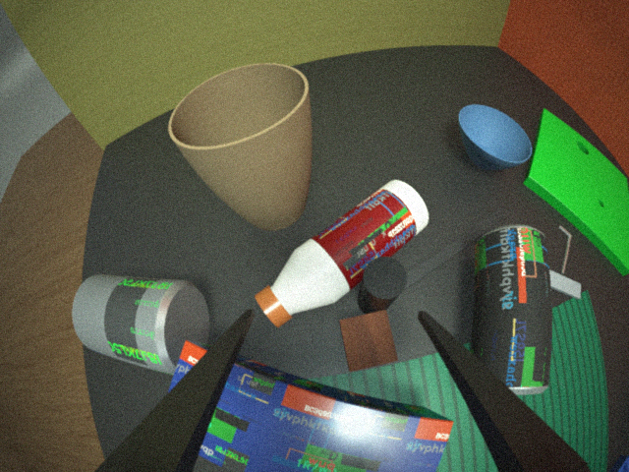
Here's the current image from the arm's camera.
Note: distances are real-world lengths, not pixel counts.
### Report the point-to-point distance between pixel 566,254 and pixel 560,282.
1.6 inches.

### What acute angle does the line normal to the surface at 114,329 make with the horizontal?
70°.

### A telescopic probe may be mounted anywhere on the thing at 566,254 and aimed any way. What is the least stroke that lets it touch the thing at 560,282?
0.2 inches.

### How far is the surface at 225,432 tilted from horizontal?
0°.

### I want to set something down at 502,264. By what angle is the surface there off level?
47°.

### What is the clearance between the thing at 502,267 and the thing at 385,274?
2.5 inches.

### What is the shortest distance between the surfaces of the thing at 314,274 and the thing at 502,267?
1.8 inches.

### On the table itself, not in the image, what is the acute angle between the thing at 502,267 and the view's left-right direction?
76°.

